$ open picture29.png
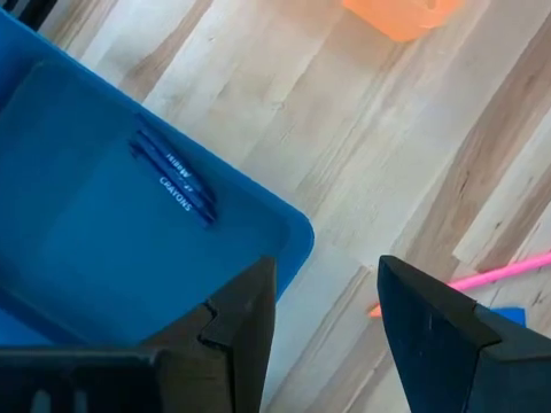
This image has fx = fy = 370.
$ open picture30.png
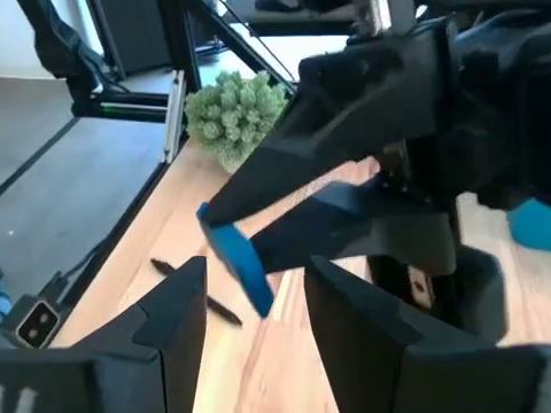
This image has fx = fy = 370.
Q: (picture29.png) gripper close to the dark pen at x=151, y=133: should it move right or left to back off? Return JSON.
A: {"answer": "right"}
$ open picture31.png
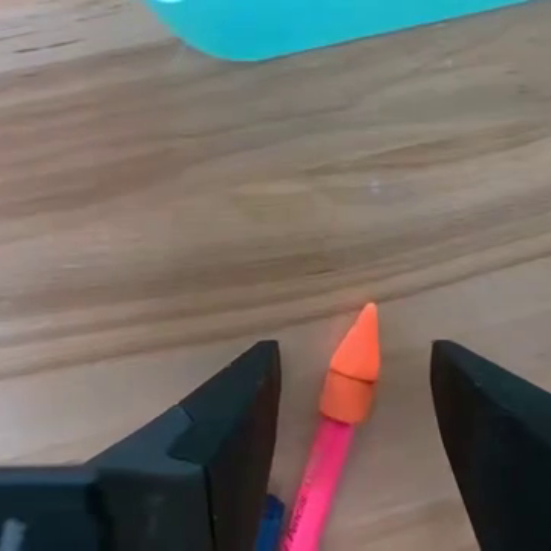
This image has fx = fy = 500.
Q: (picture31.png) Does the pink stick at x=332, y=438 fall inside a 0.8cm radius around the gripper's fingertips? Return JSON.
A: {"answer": false}
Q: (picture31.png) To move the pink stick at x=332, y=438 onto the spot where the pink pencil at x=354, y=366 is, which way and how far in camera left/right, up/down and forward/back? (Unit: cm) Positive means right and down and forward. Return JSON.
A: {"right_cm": 0.4, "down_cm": -1.6, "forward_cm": -0.3}
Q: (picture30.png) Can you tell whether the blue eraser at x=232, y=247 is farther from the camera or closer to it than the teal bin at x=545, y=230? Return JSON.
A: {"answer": "closer"}
